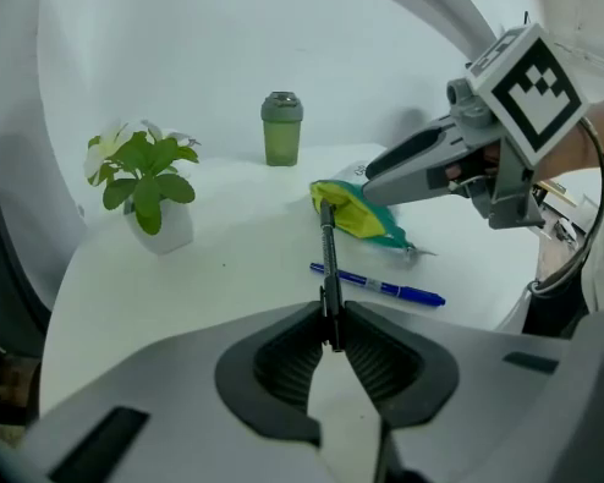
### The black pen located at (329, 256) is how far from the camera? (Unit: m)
0.138 m

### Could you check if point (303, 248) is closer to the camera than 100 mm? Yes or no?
no

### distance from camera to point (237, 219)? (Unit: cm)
25.6 cm

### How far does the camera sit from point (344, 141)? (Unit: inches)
24.8 in

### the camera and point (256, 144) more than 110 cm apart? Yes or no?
no

